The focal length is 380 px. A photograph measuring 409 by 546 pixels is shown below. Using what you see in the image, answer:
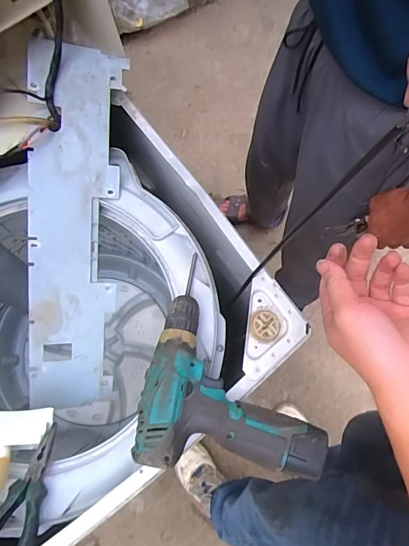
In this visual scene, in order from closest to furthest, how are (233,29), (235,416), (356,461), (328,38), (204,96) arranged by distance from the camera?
(235,416), (328,38), (356,461), (204,96), (233,29)

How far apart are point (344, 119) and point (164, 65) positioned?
4.228ft

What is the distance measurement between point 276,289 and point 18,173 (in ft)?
1.27

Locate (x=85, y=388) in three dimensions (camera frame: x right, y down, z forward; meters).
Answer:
(-0.177, 0.172, 0.568)

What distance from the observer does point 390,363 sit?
29.0 cm

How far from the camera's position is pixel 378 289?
35.6 cm

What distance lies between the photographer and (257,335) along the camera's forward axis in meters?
0.47

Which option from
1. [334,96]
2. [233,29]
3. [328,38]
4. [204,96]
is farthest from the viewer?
[233,29]

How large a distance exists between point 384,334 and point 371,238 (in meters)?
0.09

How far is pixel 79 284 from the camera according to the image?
21.05 inches

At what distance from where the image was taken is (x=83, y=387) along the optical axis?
0.57 meters

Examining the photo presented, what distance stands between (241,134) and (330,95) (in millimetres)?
1039

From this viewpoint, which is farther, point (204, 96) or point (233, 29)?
point (233, 29)

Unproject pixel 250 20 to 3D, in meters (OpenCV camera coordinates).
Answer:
(0.210, -1.141, 1.733)

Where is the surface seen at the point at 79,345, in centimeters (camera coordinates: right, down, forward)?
(-18.0, 10.5, 55.2)

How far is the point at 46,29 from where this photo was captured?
0.48 metres

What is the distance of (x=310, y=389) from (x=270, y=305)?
34.80 inches

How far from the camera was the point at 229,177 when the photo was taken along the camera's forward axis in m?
1.43

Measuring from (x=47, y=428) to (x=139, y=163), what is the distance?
0.48 m

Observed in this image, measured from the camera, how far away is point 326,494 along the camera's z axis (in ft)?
1.86

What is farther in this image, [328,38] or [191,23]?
[191,23]

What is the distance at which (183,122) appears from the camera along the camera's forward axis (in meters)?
1.49

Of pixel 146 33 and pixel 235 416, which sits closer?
pixel 235 416
